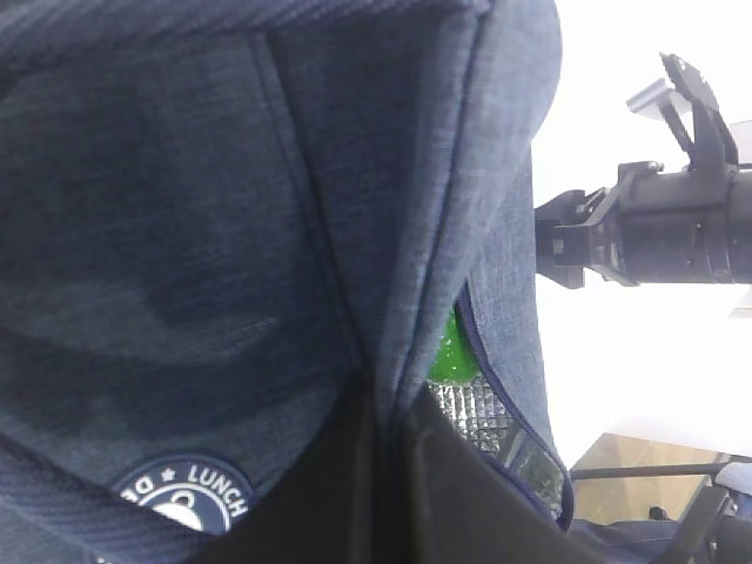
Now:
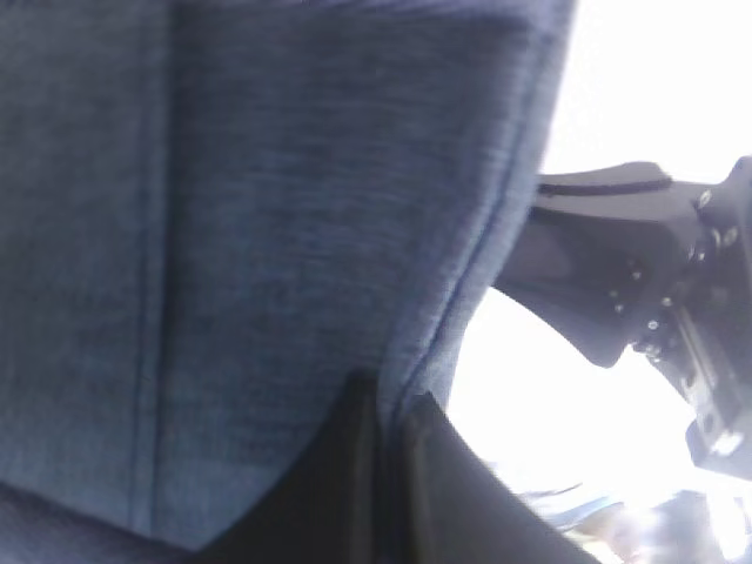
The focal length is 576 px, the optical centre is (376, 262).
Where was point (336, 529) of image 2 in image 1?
on the gripper
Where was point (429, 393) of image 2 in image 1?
on the gripper
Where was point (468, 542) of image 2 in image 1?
on the gripper
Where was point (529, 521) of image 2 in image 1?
on the gripper
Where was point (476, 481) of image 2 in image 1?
on the gripper
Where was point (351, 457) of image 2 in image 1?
on the gripper
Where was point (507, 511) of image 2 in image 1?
on the gripper
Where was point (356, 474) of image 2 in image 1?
on the gripper
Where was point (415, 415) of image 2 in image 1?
on the gripper
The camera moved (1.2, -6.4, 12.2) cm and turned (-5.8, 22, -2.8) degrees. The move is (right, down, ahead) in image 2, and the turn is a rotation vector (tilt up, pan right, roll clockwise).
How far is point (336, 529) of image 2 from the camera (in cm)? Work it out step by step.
Same point in image 1: it moves with the camera, so can't triangulate
Depth ≈ 6.7 cm
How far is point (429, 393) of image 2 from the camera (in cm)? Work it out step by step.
Same point in image 1: it moves with the camera, so can't triangulate
Depth ≈ 10.6 cm
